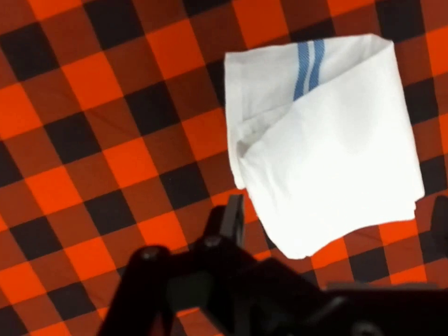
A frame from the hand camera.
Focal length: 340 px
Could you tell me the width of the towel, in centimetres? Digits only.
17.5
